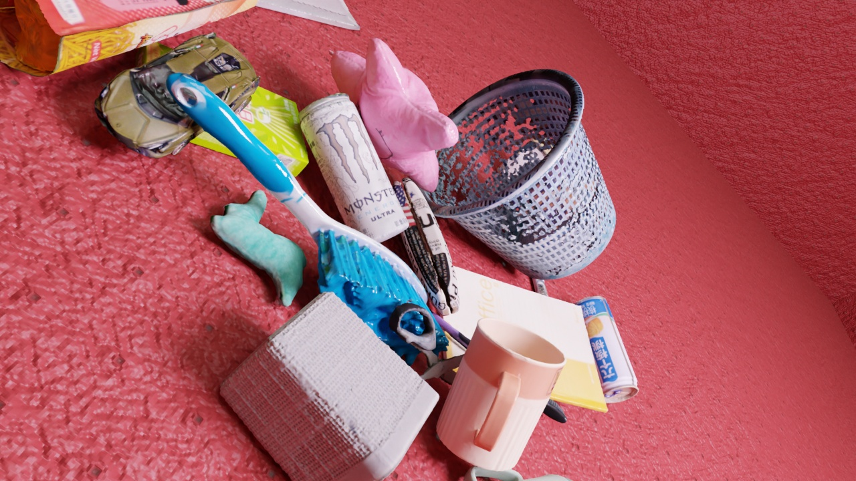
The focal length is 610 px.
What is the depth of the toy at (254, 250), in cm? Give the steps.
Opposite edges: (226, 205), (296, 294)
Real size ≈ 9.5 cm
Size in pixels = √((296 - 226)² + (294 - 205)²) = 113 px
Distance = focal length · real size / size in pixels = 610 · 9.5 / 113 = 51.3 cm
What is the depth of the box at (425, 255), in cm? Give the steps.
Opposite edges: (401, 181), (451, 314)
Real size ≈ 15.0 cm
Size in pixels = √((451 - 401)² + (314 - 181)²) = 142 px
Distance = focal length · real size / size in pixels = 610 · 15.0 / 142 = 64.4 cm
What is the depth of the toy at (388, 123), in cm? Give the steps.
Opposite edges: (334, 52), (435, 188)
Real size ≈ 18.1 cm
Size in pixels = √((435 - 334)² + (188 - 52)²) = 169 px
Distance = focal length · real size / size in pixels = 610 · 18.1 / 169 = 65.3 cm
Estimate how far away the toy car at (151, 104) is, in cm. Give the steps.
Opposite edges: (113, 135), (239, 51)
Real size ≈ 12.2 cm
Size in pixels = √((239 - 113)² + (135 - 51)²) = 151 px
Distance = focal length · real size / size in pixels = 610 · 12.2 / 151 = 49.3 cm
